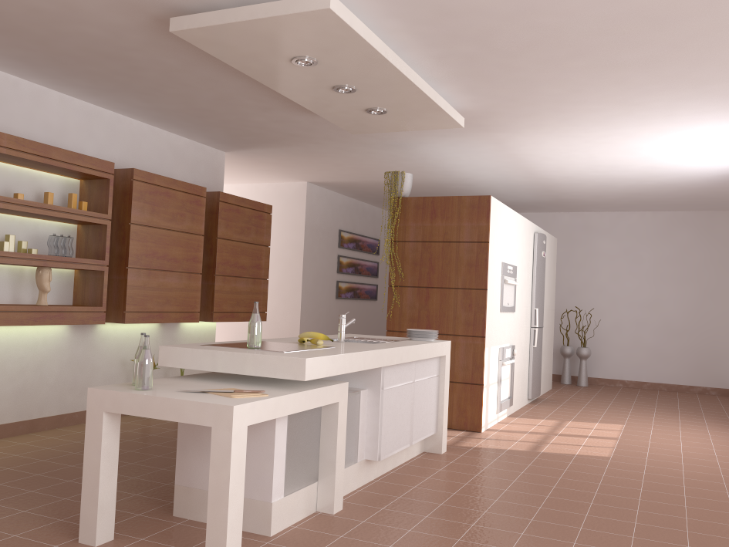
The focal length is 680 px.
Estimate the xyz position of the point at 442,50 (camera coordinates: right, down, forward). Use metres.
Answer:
(0.44, -1.26, 3.88)

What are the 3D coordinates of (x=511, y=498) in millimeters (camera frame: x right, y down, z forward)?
(818, 1253, 3811)

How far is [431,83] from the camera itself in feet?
14.7

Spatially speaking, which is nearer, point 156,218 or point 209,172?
point 156,218

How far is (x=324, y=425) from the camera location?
3.42 metres

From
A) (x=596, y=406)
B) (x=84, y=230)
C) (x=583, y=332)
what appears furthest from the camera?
(x=583, y=332)

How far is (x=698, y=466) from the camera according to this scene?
15.8ft

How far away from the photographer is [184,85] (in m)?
4.76

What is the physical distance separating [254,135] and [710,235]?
656cm

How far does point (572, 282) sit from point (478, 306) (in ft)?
15.5

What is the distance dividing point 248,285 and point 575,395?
437 cm

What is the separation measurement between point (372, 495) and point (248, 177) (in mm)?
5466

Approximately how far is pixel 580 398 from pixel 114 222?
570 centimetres

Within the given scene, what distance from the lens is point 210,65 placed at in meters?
4.33

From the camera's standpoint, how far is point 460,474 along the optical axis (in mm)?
4298

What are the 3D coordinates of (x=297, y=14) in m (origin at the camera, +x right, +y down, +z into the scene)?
(-0.31, -1.19, 3.14)

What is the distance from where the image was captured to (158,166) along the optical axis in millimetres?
6068

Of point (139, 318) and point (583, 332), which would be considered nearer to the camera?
point (139, 318)

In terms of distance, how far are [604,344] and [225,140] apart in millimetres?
6258

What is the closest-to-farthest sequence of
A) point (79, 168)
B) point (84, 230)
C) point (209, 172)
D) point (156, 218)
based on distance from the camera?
point (79, 168) < point (84, 230) < point (156, 218) < point (209, 172)

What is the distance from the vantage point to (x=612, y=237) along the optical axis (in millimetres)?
9833

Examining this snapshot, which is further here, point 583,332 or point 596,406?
point 583,332

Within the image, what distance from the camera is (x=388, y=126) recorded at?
200 inches
